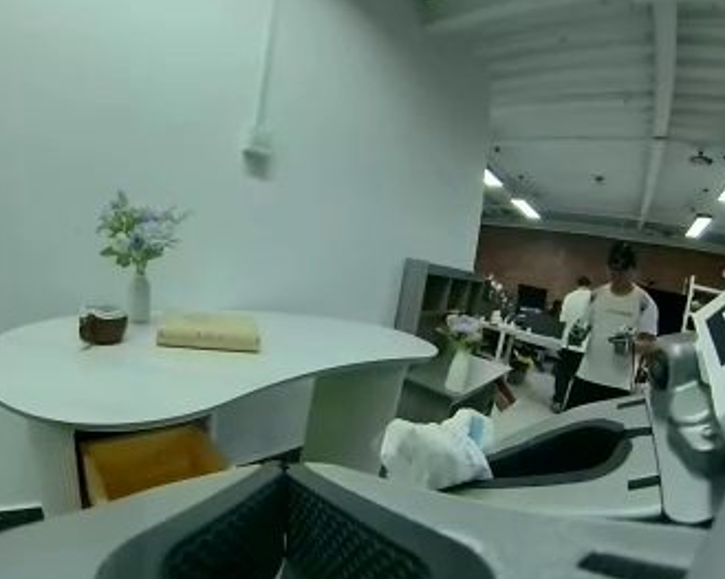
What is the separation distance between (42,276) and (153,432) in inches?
21.73

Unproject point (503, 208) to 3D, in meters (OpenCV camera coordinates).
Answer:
(2.167, -1.230, 5.071)

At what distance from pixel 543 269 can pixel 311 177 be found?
5.193 m

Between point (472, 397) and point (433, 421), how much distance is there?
1.286ft

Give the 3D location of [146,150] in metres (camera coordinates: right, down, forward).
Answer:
(-0.587, -0.409, 0.772)

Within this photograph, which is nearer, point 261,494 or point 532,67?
point 261,494

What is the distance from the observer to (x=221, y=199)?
0.980 metres

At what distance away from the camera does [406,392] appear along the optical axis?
170.7 cm

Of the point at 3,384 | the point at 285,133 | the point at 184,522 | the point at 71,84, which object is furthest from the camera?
the point at 285,133

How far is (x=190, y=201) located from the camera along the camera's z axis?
2.959 ft

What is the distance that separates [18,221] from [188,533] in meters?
0.963

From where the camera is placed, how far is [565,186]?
4.469 metres

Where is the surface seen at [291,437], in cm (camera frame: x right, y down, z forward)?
(-29.5, 66.5, 138.3)

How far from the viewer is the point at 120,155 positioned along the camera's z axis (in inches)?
28.19

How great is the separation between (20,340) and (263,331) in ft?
1.961

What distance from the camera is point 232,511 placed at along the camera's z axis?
66mm

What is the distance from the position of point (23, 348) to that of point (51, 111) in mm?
625

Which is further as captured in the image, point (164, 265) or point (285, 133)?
point (285, 133)

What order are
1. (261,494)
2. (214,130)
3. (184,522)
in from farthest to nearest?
(214,130) > (261,494) > (184,522)

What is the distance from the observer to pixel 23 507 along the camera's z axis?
56.3cm

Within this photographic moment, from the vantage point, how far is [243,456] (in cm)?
118.9

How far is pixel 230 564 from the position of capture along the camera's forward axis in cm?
6.2

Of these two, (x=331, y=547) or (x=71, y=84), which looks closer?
(x=331, y=547)
